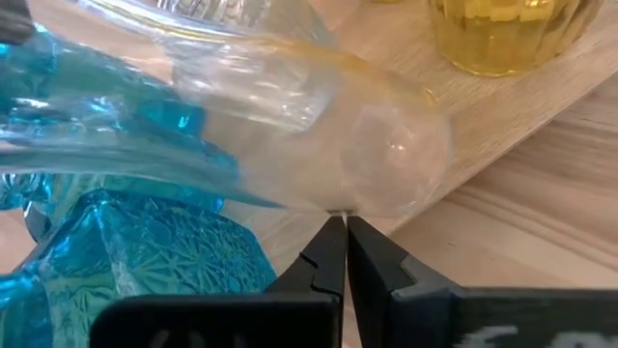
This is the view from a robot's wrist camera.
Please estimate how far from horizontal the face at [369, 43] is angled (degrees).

0°

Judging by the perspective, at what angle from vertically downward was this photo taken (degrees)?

29°

